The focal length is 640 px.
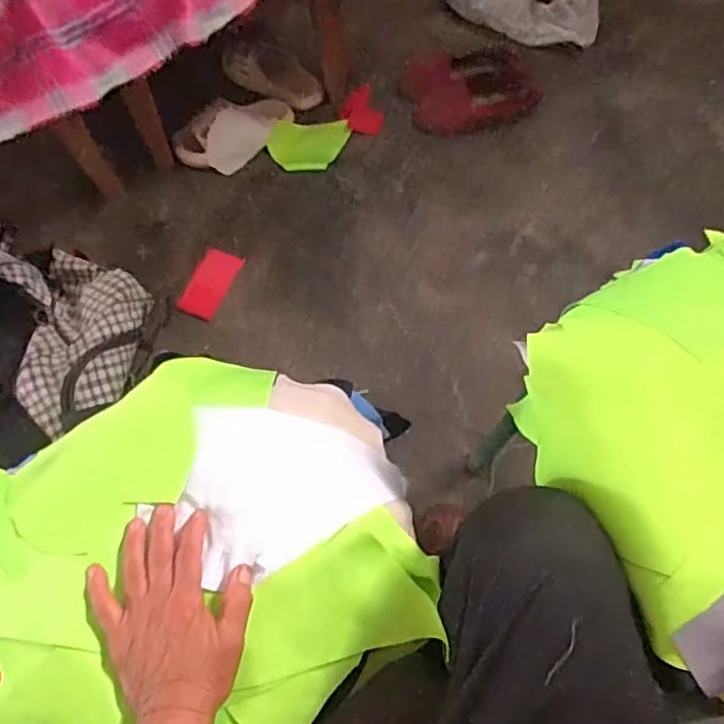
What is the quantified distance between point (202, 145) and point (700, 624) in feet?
3.378

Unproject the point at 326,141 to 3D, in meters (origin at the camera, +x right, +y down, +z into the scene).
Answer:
(-0.065, -0.405, 1.166)

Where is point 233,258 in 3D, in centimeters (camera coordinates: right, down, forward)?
(-21.3, -17.2, 105.5)

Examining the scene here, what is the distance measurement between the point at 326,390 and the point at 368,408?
65 mm

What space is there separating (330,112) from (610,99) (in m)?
0.521

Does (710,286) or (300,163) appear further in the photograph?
(300,163)

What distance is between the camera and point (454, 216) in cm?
108.6

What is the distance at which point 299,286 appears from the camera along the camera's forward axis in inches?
41.46

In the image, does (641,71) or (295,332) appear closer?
(295,332)

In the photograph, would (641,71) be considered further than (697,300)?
Yes

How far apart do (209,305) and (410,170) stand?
1.421 ft

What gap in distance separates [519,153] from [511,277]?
262mm

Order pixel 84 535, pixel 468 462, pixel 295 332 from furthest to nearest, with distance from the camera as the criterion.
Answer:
pixel 295 332, pixel 468 462, pixel 84 535

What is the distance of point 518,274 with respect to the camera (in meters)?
1.035

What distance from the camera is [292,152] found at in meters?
1.154

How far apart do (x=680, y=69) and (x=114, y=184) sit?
105.0 centimetres

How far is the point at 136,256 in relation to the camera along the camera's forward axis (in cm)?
111.3

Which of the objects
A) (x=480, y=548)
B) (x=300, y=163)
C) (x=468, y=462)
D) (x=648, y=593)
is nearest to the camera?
(x=648, y=593)

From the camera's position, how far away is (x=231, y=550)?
0.517 meters

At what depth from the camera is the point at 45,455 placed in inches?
23.37

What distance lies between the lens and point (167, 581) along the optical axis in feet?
1.606

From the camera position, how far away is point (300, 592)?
1.631 feet

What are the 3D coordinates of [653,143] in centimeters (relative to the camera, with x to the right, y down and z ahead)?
(52.8, -39.6, 115.0)
